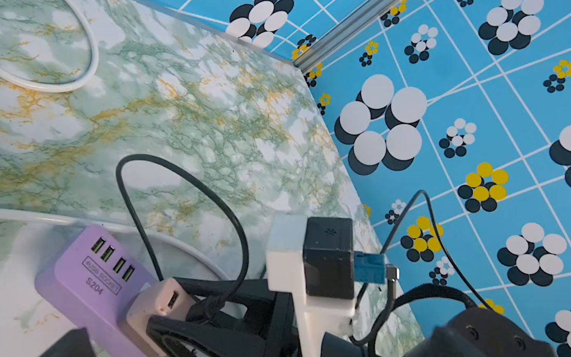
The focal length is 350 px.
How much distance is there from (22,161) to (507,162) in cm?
81.6

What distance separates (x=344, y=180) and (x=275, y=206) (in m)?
0.34

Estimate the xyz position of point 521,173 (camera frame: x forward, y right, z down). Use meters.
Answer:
(0.741, 0.459, -0.012)

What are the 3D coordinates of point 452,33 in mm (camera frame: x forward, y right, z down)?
(780, 359, -297)

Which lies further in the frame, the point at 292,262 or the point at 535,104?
the point at 535,104

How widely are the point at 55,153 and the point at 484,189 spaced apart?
2.551ft

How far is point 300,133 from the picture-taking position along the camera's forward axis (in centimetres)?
76.9

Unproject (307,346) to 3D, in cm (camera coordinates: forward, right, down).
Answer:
(20.8, 1.2, 8.8)

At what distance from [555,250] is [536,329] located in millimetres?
150

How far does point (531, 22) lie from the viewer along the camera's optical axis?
71.4 centimetres

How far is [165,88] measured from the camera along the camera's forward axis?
0.46 metres

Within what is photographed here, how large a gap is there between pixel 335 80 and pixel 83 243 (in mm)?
769

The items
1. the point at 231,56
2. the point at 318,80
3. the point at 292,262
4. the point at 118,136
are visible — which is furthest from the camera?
the point at 318,80

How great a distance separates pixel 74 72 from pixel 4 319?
0.754 feet

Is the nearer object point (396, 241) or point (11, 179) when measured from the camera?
point (11, 179)

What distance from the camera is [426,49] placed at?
0.81 meters

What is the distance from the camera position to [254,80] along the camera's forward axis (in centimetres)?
69.6

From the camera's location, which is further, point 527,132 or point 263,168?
point 527,132

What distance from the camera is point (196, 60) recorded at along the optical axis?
552mm

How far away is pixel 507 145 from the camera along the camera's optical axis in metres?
0.75

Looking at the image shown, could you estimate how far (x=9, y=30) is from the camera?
299 millimetres

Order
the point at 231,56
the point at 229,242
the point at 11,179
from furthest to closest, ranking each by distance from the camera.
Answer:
the point at 231,56 > the point at 229,242 > the point at 11,179

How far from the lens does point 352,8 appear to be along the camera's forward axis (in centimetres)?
81.7
